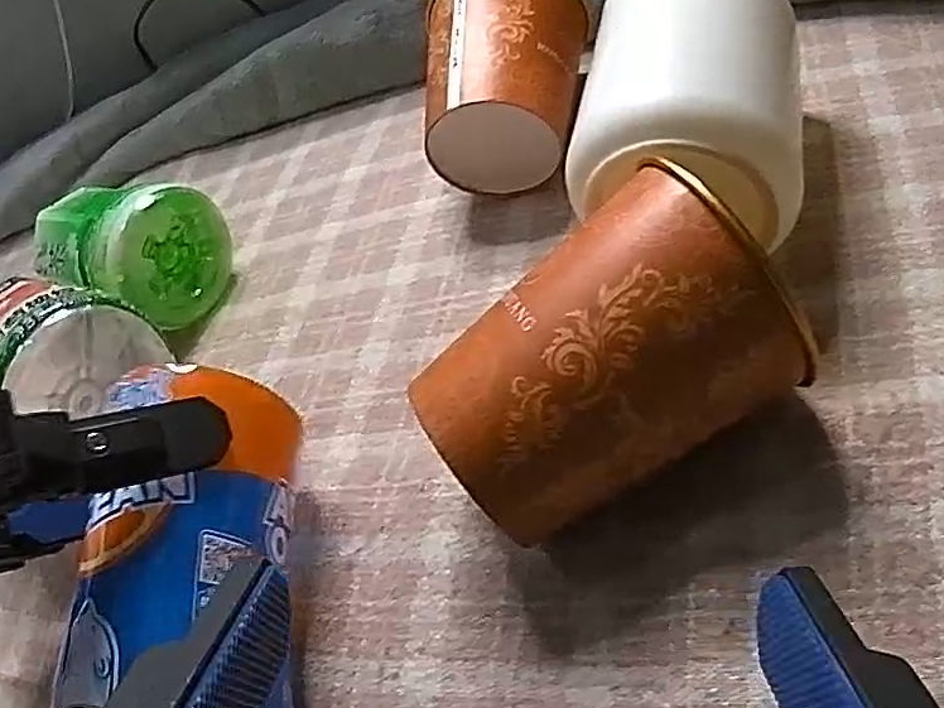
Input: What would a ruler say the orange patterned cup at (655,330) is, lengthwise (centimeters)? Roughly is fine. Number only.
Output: 8
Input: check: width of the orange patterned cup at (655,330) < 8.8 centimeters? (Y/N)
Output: Y
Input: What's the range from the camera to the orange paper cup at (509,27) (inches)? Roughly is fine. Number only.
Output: 11
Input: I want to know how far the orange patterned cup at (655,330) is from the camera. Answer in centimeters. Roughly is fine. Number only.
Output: 16
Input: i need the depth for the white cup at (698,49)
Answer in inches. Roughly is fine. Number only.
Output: 8
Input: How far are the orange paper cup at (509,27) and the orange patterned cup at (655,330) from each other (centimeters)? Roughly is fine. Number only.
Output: 17
